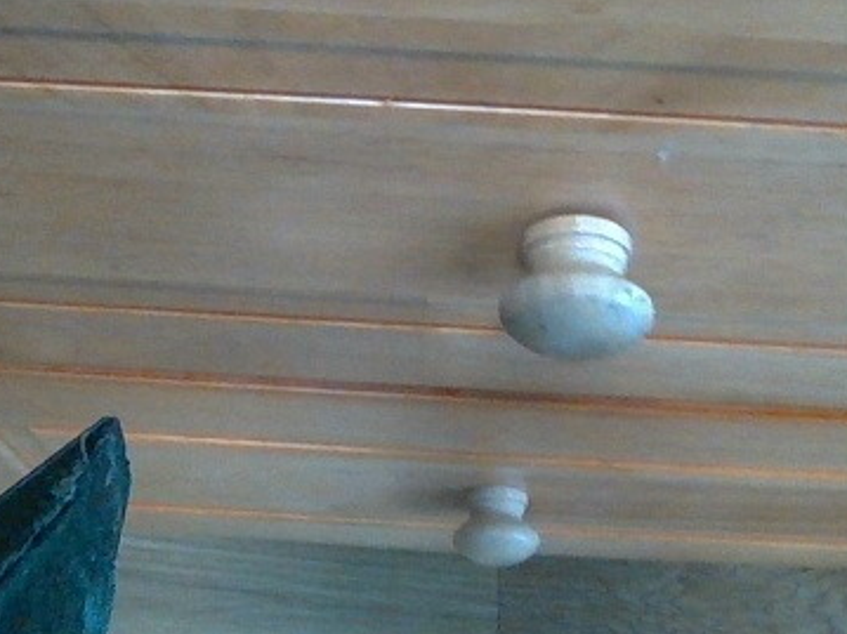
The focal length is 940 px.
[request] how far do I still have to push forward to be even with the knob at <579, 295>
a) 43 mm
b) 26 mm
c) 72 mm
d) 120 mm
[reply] a)
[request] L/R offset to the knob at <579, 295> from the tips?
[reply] right 16 mm
